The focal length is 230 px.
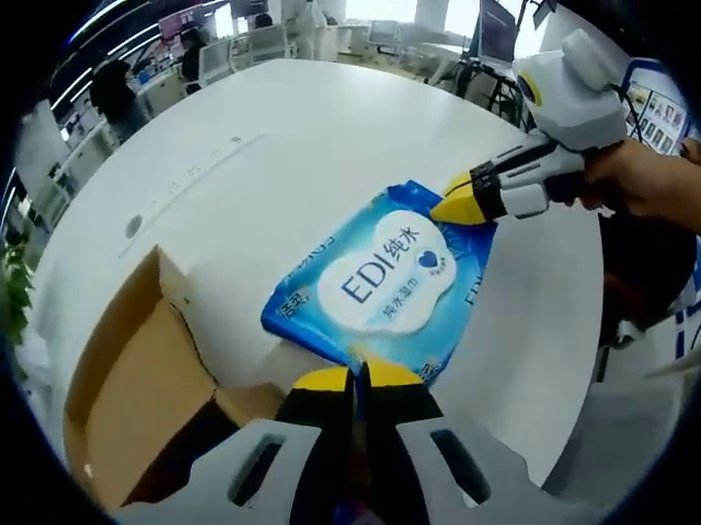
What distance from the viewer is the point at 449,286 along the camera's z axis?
154 mm

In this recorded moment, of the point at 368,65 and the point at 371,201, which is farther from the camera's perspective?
the point at 368,65

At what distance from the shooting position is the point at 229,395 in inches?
2.90

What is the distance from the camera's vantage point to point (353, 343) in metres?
0.127

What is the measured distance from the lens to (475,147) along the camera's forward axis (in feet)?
1.028

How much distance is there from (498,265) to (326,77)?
584mm

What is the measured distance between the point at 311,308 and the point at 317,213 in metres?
0.118

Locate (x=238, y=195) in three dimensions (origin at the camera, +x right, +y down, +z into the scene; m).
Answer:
(-0.141, -0.076, 0.237)

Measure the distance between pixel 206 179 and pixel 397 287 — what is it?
11.23 inches

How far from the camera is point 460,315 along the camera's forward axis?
0.476 feet

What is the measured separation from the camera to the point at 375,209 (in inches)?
7.13

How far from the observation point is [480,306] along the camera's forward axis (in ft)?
0.608

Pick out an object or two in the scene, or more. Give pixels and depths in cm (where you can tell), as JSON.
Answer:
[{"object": "white round table", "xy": [274, 142], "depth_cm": 29.0}, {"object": "open brown cardboard shoe box", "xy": [137, 383]}]

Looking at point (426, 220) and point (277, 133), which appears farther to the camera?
point (277, 133)

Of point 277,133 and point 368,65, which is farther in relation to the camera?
point 368,65

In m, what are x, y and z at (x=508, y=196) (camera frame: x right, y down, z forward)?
(0.098, -0.042, 0.124)

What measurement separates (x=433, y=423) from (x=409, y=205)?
0.540 feet

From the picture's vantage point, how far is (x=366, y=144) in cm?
28.9
